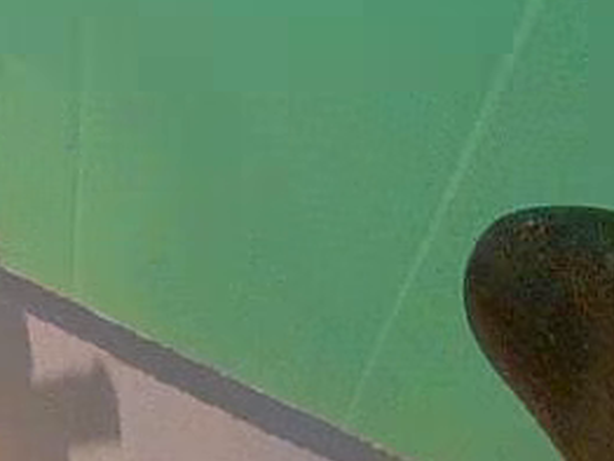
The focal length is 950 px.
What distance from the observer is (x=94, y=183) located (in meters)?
0.326

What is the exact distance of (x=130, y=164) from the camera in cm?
31.2

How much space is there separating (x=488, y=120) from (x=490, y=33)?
0.025 meters

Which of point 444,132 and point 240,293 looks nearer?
point 444,132

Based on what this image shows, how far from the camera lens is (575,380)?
0.302 feet

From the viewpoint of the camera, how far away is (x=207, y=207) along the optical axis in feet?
1.020

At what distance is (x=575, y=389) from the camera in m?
0.092

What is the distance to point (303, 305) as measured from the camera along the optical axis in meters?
0.324

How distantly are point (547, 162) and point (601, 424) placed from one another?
0.171 m

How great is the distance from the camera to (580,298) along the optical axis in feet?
0.296

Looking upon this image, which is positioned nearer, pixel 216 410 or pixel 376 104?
pixel 376 104

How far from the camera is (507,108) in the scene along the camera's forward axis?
24.8 centimetres

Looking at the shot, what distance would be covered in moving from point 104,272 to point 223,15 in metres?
0.137

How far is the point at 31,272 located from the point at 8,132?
78 millimetres

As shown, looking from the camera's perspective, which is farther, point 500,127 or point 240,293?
point 240,293

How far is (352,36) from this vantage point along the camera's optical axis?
0.819 feet

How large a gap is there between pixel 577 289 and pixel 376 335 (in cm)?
23.1

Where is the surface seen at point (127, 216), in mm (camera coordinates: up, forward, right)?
(5, 330, -63)

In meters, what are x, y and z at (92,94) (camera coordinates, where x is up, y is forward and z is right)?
(0.044, 0.298, -0.069)

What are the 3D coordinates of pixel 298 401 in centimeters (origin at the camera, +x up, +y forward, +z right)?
(-6.4, 36.6, -0.4)

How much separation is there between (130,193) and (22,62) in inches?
2.26
